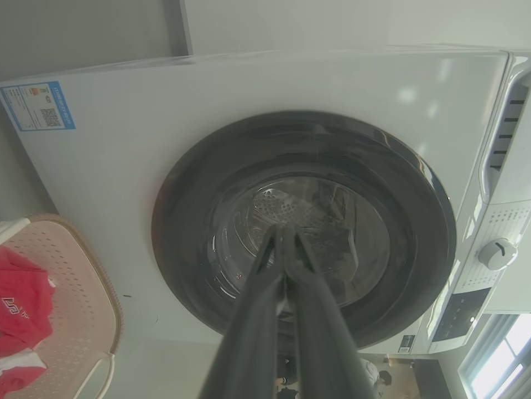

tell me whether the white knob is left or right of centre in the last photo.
Right

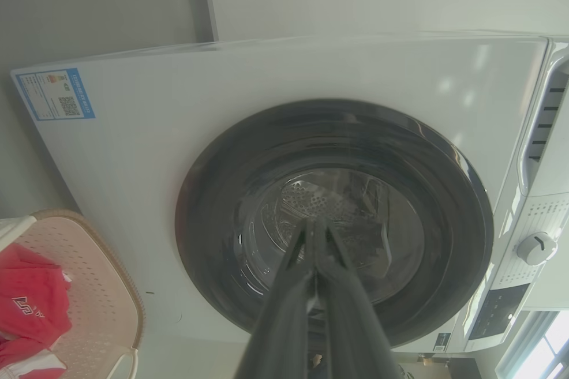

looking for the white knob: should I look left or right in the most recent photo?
Right

